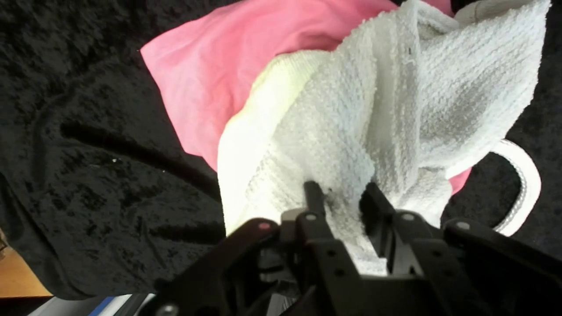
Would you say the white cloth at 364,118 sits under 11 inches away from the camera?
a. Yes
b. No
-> a
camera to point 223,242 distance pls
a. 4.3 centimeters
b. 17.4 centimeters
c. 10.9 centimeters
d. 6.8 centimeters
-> c
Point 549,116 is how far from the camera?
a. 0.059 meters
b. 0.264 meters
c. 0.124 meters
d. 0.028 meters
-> b
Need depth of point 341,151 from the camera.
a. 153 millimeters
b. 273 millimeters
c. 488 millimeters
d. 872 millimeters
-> a
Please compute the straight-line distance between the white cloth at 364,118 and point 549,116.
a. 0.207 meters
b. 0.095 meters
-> a
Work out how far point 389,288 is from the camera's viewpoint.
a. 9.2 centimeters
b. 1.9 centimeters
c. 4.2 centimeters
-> a
